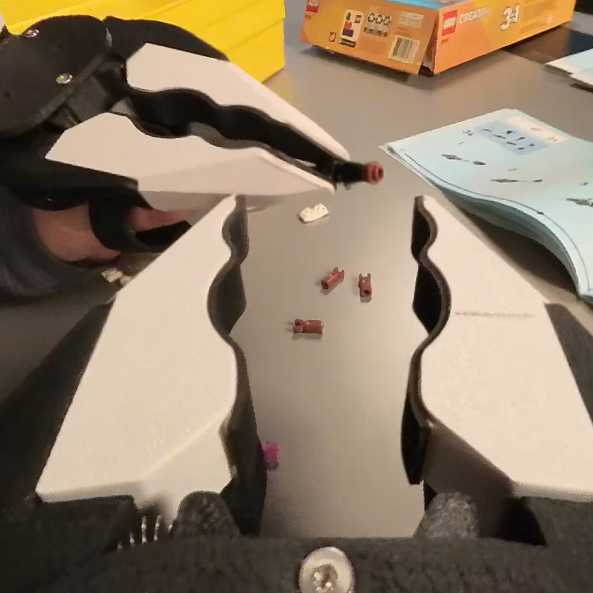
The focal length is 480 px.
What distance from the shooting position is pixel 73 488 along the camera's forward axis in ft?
0.224

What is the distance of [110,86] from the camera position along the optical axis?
0.194 m

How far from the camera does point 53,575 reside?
60 mm

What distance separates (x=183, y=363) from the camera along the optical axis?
84mm

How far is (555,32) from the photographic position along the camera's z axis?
1.694 feet

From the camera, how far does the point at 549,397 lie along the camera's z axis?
74mm

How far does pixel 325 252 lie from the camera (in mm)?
273

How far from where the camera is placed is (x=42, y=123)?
0.590 feet

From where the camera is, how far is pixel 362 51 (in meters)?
0.476
